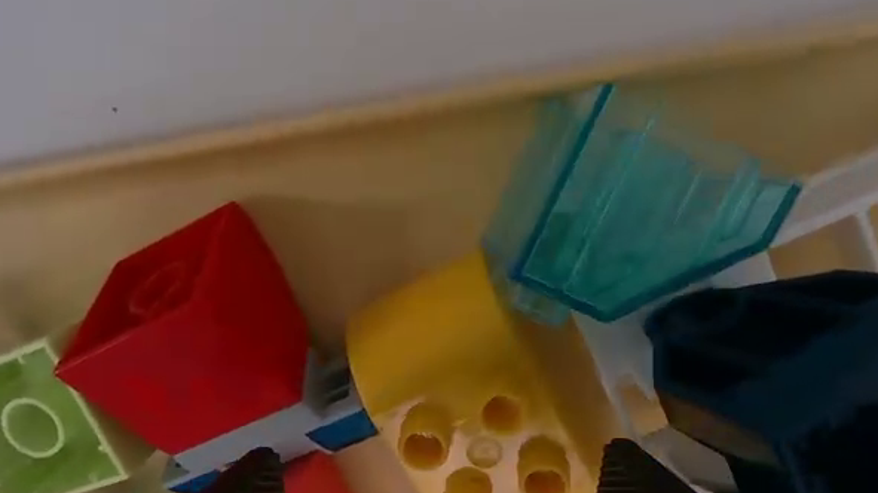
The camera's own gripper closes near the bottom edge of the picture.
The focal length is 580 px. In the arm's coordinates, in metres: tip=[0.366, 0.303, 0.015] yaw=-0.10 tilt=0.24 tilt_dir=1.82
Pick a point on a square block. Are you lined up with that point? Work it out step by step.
Square block: pixel (33, 425)
Spot straight below the gripper: (449, 433)
Offset right in the image ≈ -0.086 m
Offset up in the image ≈ -0.003 m
Image right, in the arm's axes = (cos(yaw), sin(yaw)) = (cos(-0.10), sin(-0.10)) = (0.995, -0.100)
Image up, in the arm's axes = (-sin(yaw), cos(yaw)) = (0.100, 0.995)
Move = offset right × image right + offset up × image up = -0.086 × (0.995, -0.100) + (-0.003) × (0.100, 0.995) = (-0.086, 0.006) m
Target = tip + move = (0.366, 0.303) + (-0.086, 0.006) = (0.280, 0.309) m
Distance to move = √((-0.086)² + 0.006²) = 0.086 m
Lined up (within 0.02 m)? 0.086 ≥ 0.02, so no
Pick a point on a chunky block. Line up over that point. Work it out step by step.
Chunky block: pixel (196, 342)
Spot straight below the gripper: (449, 433)
Offset right in the image ≈ -0.043 m
Offset up in the image ≈ 0.020 m
Image right, in the arm's axes = (cos(yaw), sin(yaw)) = (cos(-0.10), sin(-0.10)) = (0.995, -0.100)
Image up, in the arm's axes = (-sin(yaw), cos(yaw)) = (0.100, 0.995)
Move = offset right × image right + offset up × image up = -0.043 × (0.995, -0.100) + 0.020 × (0.100, 0.995) = (-0.041, 0.024) m
Target = tip + move = (0.366, 0.303) + (-0.041, 0.024) = (0.325, 0.327) m
Distance to move = √((-0.041)² + 0.024²) = 0.048 m
Already lined up (within 0.02 m)? 0.048 ≥ 0.02, so no
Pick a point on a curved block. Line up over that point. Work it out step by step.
Curved block: pixel (427, 334)
Spot straight below the gripper: (449, 433)
Offset right in the image ≈ -0.005 m
Offset up in the image ≈ 0.018 m
Image right, in the arm's axes = (cos(yaw), sin(yaw)) = (cos(-0.10), sin(-0.10)) = (0.995, -0.100)
Image up, in the arm's axes = (-sin(yaw), cos(yaw)) = (0.100, 0.995)
Move = offset right × image right + offset up × image up = -0.005 × (0.995, -0.100) + 0.018 × (0.100, 0.995) = (-0.003, 0.018) m
Target = tip + move = (0.366, 0.303) + (-0.003, 0.018) = (0.363, 0.321) m
Distance to move = √((-0.003)² + 0.018²) = 0.018 m
Already lined up (within 0.02 m)? 0.018 < 0.02, so yes
